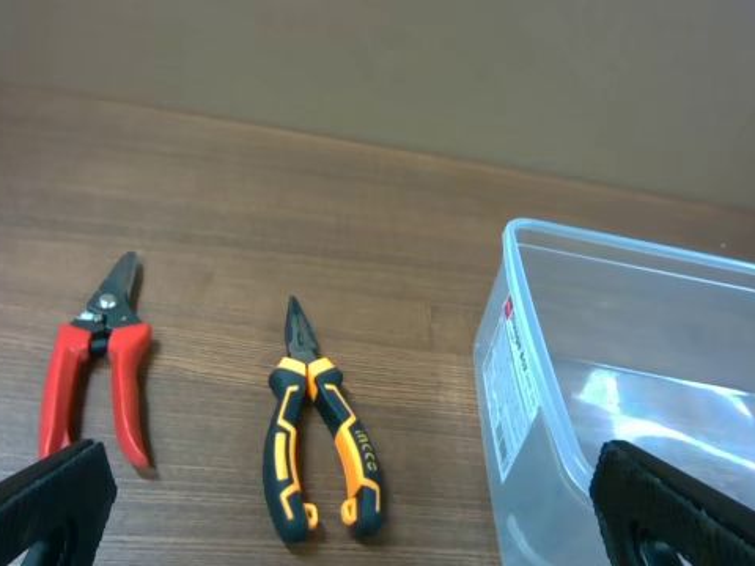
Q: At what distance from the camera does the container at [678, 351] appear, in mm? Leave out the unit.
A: 349
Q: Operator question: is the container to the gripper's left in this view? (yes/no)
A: no
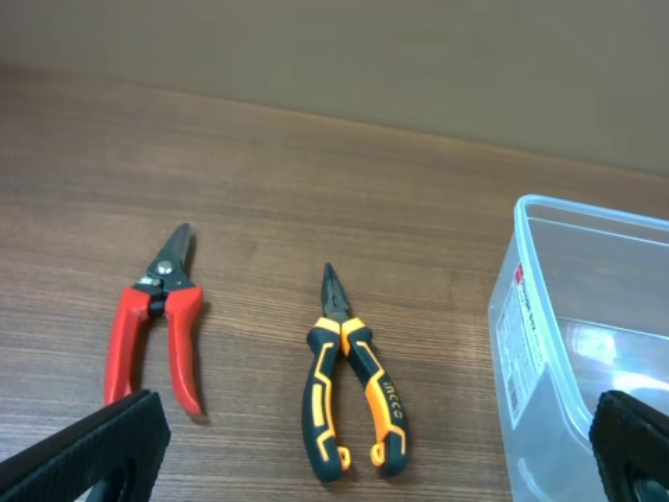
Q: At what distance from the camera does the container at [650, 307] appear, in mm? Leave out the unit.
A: 347
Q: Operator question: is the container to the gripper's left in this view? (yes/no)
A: no
